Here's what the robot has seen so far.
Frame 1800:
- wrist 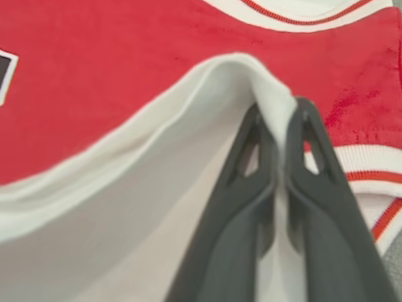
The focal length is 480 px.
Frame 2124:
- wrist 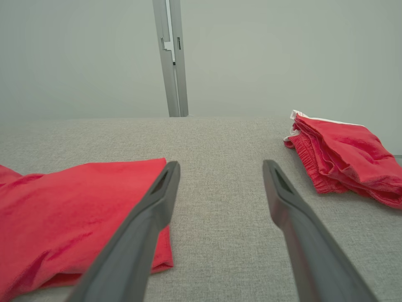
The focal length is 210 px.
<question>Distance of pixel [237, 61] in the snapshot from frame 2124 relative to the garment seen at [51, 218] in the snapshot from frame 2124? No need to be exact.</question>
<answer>It's about 650 millimeters.</answer>
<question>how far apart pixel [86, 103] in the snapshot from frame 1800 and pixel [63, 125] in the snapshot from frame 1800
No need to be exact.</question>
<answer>12 millimeters or so.</answer>
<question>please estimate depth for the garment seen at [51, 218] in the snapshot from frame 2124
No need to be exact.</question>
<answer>About 197 millimeters.</answer>
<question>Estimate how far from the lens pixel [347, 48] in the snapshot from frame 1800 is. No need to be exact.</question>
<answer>Pixel [347, 48] in the snapshot from frame 1800 sits about 187 millimeters away.</answer>
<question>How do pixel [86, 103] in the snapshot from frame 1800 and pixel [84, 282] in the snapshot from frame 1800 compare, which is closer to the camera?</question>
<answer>That would be pixel [84, 282] in the snapshot from frame 1800.</answer>
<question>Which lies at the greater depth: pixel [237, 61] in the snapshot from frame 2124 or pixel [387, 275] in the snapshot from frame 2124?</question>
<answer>Farther: pixel [237, 61] in the snapshot from frame 2124</answer>
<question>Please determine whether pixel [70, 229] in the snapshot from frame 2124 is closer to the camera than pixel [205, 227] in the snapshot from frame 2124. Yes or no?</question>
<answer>yes</answer>
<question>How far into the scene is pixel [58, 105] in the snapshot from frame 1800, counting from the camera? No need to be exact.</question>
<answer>That's 177 millimeters.</answer>
